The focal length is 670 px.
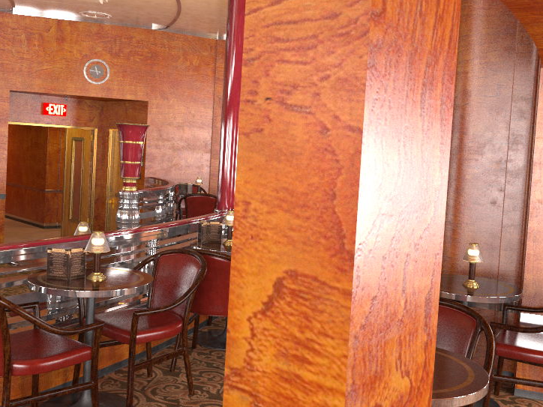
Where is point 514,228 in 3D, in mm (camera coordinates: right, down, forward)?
(1631, 167, 4421)

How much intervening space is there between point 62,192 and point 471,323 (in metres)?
11.4

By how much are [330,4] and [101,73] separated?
9596mm

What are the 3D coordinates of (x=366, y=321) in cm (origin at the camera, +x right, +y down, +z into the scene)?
(16, 20, 111)

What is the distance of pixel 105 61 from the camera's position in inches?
399

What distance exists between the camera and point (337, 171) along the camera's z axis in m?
1.08

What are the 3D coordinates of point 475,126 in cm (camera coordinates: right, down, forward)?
(139, -53, 447)

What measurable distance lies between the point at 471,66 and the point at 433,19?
11.4ft

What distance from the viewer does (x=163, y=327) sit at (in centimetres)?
369

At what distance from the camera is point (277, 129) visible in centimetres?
115

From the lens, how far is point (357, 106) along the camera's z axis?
3.43 feet

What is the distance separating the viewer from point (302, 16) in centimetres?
111

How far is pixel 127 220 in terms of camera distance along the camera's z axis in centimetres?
753

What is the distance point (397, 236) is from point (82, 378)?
287 centimetres

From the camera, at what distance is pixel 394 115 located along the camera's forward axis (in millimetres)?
1116

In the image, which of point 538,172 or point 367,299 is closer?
point 367,299

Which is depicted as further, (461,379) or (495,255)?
(495,255)

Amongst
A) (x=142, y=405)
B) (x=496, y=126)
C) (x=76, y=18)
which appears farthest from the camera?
(x=76, y=18)

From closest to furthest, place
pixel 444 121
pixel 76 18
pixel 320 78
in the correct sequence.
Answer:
1. pixel 320 78
2. pixel 444 121
3. pixel 76 18

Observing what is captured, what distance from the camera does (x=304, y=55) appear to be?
1.11 meters

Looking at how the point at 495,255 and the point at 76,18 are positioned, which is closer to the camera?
the point at 495,255

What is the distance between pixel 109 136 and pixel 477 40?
26.1ft

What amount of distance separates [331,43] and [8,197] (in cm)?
1435
